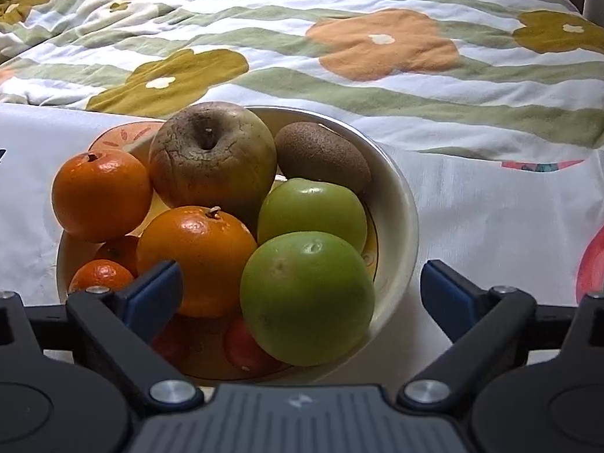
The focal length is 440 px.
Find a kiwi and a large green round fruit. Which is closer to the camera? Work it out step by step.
Kiwi: pixel (310, 150), depth ≈ 24.2 cm
Large green round fruit: pixel (307, 287), depth ≈ 15.0 cm
Comparison: 15.0 < 24.2
Closer: large green round fruit
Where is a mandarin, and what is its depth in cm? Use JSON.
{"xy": [210, 245], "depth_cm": 18.8}
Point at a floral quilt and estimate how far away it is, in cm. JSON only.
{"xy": [426, 53], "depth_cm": 73.8}
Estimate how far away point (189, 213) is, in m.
0.203
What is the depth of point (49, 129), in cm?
37.2
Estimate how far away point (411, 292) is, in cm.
21.7
